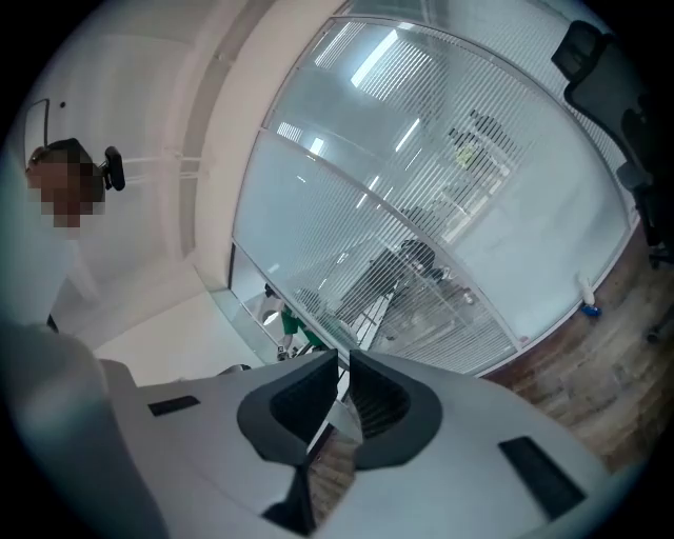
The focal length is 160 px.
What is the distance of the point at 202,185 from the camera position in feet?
4.65

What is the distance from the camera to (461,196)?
0.53 meters

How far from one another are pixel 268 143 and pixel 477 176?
4.007 ft

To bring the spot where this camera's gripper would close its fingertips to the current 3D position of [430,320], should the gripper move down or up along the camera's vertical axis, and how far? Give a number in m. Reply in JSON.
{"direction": "down", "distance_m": 0.225}

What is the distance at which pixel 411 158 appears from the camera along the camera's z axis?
0.56m

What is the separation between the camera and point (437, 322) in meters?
0.76

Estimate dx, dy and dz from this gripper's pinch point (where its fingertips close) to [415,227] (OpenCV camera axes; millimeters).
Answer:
(339, -239, 554)

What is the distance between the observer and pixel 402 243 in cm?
71.8

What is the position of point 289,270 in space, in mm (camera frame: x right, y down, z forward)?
(-387, 5, 1151)

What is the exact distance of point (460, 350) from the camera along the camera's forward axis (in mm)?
734

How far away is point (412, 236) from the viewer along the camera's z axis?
682mm

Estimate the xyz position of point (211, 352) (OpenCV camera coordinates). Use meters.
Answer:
(-1.462, 0.933, 1.374)

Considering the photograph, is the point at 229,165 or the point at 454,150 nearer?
the point at 454,150

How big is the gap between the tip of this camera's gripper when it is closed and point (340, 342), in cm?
118.0

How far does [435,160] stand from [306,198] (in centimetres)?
68.7

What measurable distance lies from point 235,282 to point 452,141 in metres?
2.24

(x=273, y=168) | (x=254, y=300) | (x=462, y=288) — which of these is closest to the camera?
(x=462, y=288)

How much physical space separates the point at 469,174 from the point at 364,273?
680mm

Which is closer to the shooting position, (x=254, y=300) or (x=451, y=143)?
(x=451, y=143)

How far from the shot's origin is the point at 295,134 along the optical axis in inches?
29.75

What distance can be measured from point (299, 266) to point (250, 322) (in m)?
1.29

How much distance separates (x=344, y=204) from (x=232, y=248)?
4.550 ft

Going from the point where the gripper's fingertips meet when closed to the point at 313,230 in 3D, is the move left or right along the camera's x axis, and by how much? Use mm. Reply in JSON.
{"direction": "left", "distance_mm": 159}

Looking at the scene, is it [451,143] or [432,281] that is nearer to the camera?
[451,143]

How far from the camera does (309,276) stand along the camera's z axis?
1073 mm

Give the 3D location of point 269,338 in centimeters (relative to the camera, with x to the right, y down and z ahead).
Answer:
(-88.5, 85.1, 176.9)

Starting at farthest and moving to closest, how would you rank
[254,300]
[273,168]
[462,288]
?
[254,300]
[273,168]
[462,288]
